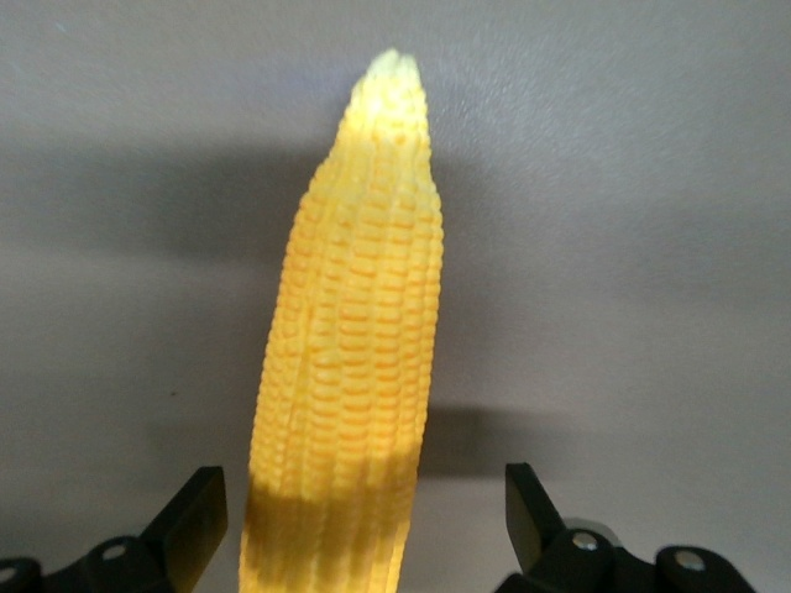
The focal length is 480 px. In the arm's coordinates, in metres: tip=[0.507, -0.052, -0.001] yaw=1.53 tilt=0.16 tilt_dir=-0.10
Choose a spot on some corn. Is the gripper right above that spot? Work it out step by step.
Corn: at (350, 346)
Where the gripper would land: (367, 472)
Error right in the picture ~ 0.000 m
Error up in the picture ~ 0.059 m
Picture right, in the arm's axes = (cos(yaw), sin(yaw)) = (cos(1.53), sin(1.53)) = (0.041, 0.999)
Picture up, in the arm's axes = (-sin(yaw), cos(yaw)) = (-0.999, 0.041)
Move = error right * picture right + error up * picture up = 0.000 * (0.041, 0.999) + 0.059 * (-0.999, 0.041) = (-0.059, 0.002) m
Target = tip + move = (0.507, -0.052) + (-0.059, 0.002) = (0.448, -0.050) m
Length of the move = sqrt((-0.059)**2 + 0.002**2) = 0.059 m
Lined up (within 0.02 m)? 0.059 >= 0.02, so no
